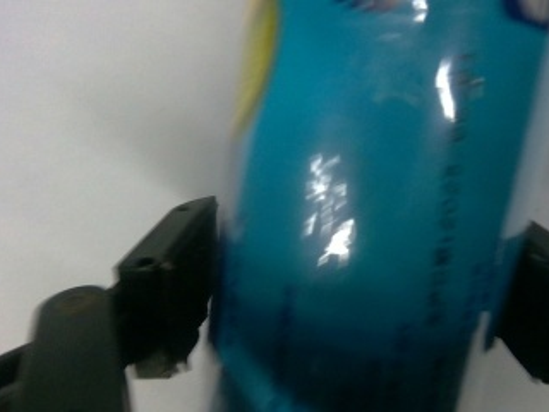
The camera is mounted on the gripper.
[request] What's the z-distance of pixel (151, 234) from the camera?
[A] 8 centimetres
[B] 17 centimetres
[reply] A
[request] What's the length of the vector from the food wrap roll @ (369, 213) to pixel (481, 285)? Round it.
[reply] 2 centimetres.
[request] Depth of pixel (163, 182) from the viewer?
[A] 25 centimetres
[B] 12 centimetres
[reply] B
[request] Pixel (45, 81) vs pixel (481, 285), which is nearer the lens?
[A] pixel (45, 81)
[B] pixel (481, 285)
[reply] B
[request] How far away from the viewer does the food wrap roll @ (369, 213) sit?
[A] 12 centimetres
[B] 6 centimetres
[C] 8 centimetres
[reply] B
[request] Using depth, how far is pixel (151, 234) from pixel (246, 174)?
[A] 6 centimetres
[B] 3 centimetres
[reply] B
